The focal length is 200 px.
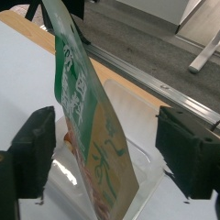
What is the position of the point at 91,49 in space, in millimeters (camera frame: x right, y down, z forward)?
(-139, -441, 1433)

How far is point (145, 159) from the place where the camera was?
1.012 feet

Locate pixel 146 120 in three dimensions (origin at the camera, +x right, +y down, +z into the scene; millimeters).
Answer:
(50, 15, 286)

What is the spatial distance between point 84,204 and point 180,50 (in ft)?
4.931

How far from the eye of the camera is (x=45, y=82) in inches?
14.64

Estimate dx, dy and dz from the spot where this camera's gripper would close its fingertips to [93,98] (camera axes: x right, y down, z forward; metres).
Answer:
(-0.005, -0.012, -0.017)

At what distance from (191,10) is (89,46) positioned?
88.2cm

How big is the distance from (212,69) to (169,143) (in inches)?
60.92

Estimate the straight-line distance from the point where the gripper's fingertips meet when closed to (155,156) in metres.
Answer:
0.220

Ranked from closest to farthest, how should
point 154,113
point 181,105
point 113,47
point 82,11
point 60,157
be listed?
1. point 154,113
2. point 60,157
3. point 181,105
4. point 82,11
5. point 113,47

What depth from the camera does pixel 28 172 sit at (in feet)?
0.226

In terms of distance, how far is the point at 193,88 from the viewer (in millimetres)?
1330

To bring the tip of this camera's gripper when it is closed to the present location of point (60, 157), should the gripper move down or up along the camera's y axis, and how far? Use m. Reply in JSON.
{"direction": "down", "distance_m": 0.065}

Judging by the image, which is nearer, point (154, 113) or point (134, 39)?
point (154, 113)

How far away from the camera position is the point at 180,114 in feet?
0.306

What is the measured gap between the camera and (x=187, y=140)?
0.078m

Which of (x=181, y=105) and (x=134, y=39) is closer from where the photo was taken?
(x=181, y=105)

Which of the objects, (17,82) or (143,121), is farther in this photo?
(17,82)

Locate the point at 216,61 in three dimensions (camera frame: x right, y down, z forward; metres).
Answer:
(0.756, -0.344, 1.501)

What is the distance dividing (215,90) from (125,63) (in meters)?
0.599

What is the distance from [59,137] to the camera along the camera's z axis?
11.79 inches

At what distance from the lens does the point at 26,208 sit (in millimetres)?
251

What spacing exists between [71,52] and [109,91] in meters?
0.167

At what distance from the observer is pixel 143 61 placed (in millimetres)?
1416

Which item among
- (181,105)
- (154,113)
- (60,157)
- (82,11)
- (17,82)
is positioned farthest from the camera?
(82,11)

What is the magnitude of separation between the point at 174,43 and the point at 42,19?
1.060 metres

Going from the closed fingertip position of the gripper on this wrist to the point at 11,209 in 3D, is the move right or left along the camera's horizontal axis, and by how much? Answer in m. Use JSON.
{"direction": "left", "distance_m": 0.021}
